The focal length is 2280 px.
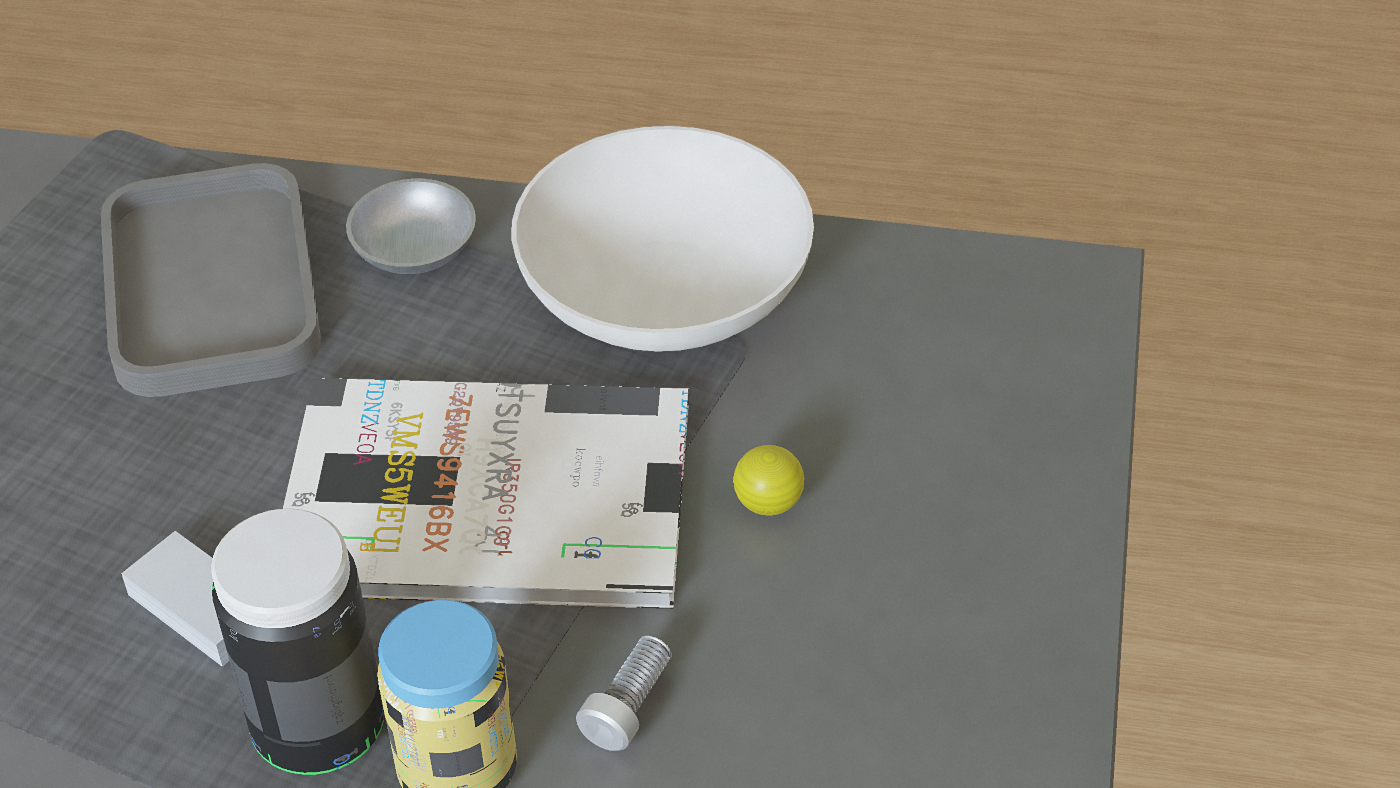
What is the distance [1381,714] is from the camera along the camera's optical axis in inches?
77.29

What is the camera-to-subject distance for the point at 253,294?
1.42 m

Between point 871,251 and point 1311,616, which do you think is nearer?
point 871,251

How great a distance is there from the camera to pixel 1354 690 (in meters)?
1.98

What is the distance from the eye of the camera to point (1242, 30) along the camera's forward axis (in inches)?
102.48

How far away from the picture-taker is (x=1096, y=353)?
4.517 feet

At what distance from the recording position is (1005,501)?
129.9 centimetres

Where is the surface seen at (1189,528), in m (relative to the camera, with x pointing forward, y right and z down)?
(2.106, 0.452, 0.124)

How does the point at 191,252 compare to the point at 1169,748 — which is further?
the point at 1169,748

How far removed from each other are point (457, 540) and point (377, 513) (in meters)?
0.05

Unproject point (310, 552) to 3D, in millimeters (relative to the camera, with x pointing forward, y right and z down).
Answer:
(1100, -188, 76)

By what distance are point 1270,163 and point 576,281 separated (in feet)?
4.12

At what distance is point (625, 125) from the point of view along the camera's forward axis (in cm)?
250.6

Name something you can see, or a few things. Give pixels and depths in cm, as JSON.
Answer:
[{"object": "ball", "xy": [768, 480], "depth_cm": 126.6}, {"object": "jar", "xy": [446, 698], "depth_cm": 108.8}]

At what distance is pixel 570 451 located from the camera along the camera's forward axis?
4.292ft

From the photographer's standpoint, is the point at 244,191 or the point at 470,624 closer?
the point at 470,624

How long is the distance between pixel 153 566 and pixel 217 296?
0.23 m

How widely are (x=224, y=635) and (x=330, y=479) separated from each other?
0.653 ft
